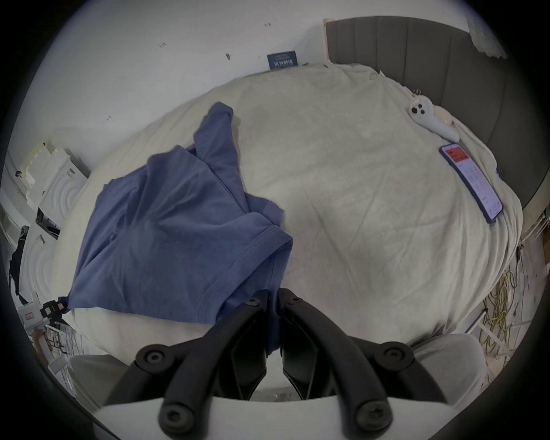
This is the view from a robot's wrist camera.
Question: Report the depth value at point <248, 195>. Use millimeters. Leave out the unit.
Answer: 199

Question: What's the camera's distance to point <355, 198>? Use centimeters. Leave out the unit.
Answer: 16.9

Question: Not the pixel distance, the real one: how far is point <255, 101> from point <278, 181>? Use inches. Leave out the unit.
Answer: 12.6

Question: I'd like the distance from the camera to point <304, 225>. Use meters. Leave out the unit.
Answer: 0.167

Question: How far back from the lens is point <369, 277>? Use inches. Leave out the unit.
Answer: 5.0

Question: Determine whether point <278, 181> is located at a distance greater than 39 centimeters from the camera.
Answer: no

